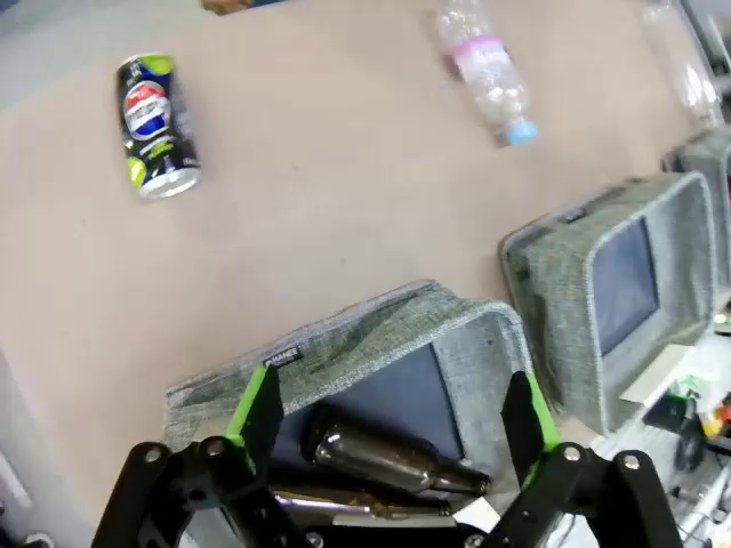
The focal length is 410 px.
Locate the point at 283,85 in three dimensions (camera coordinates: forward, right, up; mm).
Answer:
(337, -73, 174)

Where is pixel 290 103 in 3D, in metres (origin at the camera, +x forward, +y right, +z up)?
(0.340, -0.066, 0.156)

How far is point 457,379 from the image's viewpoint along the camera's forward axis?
36.8 cm

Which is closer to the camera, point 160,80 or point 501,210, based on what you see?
point 160,80

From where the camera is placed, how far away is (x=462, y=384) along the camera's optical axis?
367 millimetres

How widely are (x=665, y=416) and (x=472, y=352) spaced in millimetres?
628

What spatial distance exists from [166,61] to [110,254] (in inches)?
6.44

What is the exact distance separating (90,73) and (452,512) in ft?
1.749

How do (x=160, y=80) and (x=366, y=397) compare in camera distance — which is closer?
(x=160, y=80)

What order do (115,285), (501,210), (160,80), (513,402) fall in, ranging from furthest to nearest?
1. (501,210)
2. (115,285)
3. (160,80)
4. (513,402)

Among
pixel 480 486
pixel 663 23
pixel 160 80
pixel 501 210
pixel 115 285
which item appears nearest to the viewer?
pixel 160 80

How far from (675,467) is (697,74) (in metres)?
0.916

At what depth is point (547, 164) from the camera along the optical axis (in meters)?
0.423

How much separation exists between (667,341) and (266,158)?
0.536m

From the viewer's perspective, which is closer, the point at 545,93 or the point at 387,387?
the point at 387,387

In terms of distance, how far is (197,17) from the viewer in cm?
31.0

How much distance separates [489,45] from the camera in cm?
34.6

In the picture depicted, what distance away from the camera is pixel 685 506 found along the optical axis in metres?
0.708

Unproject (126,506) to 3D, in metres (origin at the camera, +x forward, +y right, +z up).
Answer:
(0.079, -0.058, -0.055)

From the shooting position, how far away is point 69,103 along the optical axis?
0.280 metres

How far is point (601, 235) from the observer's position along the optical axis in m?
0.300

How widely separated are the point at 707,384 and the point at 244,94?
0.972m

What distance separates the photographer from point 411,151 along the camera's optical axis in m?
0.374
